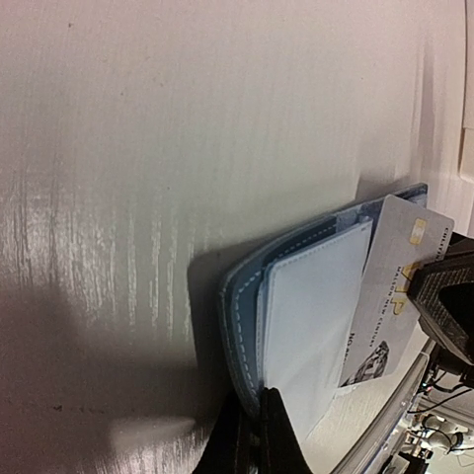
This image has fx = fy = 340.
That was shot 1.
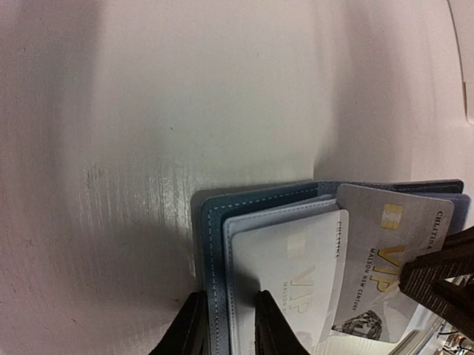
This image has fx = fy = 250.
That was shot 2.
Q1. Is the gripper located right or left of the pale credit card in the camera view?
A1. left

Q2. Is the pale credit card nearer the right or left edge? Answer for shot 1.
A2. right

